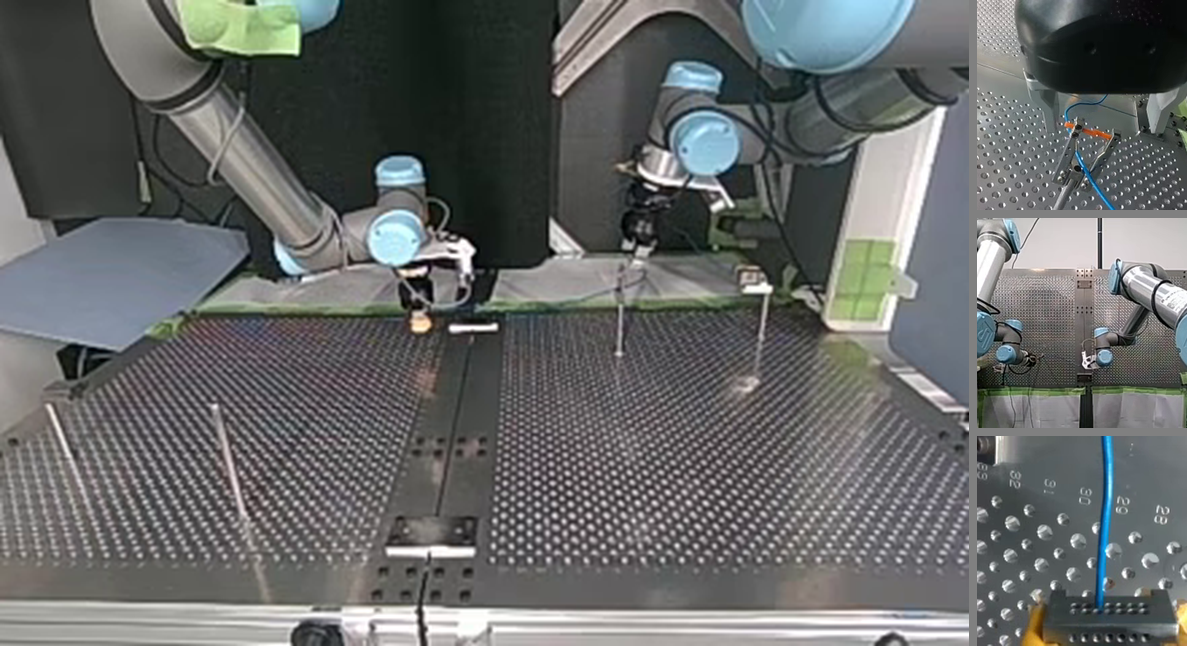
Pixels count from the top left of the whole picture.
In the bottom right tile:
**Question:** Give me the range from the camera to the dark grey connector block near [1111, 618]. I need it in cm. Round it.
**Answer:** Along the camera's viewing axis, the dark grey connector block near [1111, 618] is 11 centimetres out.

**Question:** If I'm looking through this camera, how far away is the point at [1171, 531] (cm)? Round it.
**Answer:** The point at [1171, 531] sits 18 centimetres from the camera.

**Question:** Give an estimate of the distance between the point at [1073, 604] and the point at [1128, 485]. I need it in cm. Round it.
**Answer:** A straight line from the point at [1073, 604] to the point at [1128, 485] would be 8 centimetres long.

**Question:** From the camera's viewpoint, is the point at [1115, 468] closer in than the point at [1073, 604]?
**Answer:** nope

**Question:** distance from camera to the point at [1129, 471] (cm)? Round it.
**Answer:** The range from the camera to the point at [1129, 471] is 18 centimetres.

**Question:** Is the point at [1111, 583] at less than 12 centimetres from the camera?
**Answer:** nope

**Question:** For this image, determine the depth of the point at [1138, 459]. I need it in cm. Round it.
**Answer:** The z-distance from the camera to the point at [1138, 459] is 18 centimetres.

